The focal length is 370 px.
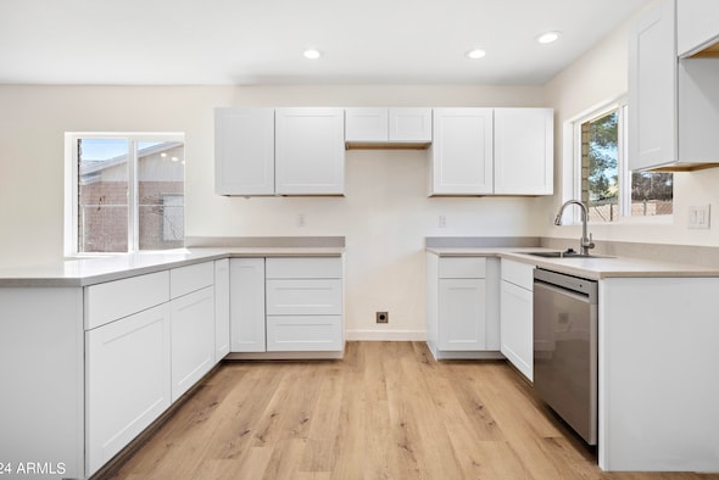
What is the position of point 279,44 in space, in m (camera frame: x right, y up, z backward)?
(-0.58, 1.42, -2.70)

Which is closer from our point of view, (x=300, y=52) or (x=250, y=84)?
(x=300, y=52)

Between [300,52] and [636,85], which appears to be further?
[300,52]

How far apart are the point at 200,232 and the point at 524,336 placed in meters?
2.88

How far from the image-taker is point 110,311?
155 cm

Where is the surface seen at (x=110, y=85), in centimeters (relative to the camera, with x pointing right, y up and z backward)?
(-230, 143, -350)

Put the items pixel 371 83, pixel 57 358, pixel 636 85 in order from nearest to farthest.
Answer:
pixel 57 358
pixel 636 85
pixel 371 83

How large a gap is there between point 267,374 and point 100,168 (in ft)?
8.46

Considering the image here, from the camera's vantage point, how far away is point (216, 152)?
3.18 meters

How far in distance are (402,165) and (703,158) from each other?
7.36ft

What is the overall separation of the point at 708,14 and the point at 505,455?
6.60 ft

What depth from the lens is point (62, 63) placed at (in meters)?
3.05

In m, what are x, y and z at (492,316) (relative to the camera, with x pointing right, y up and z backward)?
(1.04, -0.59, -2.92)

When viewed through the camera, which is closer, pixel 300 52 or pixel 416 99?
pixel 300 52

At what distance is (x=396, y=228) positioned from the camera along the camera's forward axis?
3.53 metres

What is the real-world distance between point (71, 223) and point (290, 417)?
9.72 feet

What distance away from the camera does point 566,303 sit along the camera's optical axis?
1.82 meters

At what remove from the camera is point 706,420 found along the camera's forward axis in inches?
62.0

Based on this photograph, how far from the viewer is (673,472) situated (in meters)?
1.60

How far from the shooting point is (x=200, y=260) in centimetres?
239

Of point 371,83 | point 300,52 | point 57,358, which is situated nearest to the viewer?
point 57,358

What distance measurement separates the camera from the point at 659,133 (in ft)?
5.38

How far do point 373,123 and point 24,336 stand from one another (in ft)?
8.41
